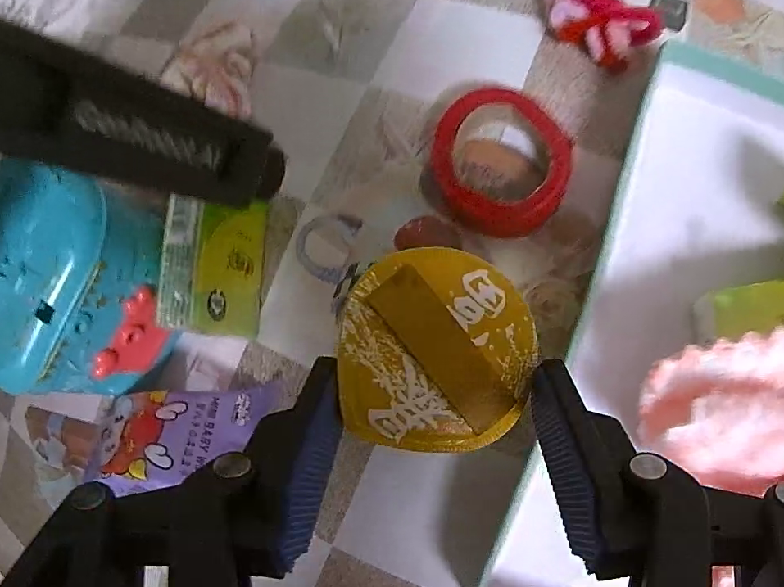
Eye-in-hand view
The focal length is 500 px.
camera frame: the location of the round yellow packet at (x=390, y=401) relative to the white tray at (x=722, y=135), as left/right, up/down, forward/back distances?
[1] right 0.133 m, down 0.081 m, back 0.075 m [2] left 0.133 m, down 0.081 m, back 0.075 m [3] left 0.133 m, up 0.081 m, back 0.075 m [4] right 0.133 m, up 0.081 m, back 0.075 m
[2] left 0.133 m, down 0.081 m, back 0.075 m
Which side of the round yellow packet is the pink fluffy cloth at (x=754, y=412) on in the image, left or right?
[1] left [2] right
[2] right
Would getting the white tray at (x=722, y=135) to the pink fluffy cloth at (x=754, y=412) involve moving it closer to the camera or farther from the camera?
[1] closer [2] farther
[1] closer
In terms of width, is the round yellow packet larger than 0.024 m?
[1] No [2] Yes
[2] Yes
